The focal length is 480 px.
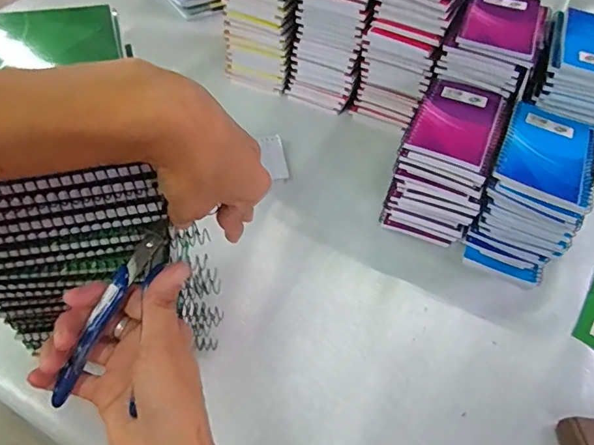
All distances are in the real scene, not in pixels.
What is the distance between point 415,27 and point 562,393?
41.7 cm

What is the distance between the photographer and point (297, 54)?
0.653 m

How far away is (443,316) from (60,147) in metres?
0.399

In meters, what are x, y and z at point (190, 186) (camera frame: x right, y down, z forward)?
(-0.056, -0.019, 0.252)

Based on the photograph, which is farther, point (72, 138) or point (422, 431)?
point (422, 431)

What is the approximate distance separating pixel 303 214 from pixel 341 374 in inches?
7.60

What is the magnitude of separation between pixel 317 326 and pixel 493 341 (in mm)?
177

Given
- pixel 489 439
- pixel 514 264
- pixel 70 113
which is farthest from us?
pixel 514 264

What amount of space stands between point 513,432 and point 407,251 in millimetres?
203

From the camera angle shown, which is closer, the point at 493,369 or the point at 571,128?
the point at 493,369

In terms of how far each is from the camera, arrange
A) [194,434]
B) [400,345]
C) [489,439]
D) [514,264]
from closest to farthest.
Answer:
[194,434] → [489,439] → [400,345] → [514,264]

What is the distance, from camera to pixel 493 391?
44.1cm

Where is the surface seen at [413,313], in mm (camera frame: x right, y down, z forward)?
(120, 94, 489)

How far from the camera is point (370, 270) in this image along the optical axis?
1.708 ft

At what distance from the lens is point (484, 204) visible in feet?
1.632

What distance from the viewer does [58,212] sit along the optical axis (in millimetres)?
304

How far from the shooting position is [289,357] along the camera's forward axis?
46.1 centimetres

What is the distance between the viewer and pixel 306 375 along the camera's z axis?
45.0cm

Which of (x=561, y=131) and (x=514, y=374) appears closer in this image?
(x=514, y=374)

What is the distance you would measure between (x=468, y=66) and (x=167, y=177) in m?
0.415

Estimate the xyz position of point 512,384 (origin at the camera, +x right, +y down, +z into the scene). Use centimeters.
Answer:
(20.3, 15.2, 44.5)

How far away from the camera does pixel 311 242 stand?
540mm

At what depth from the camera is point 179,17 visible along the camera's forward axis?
83.0 cm
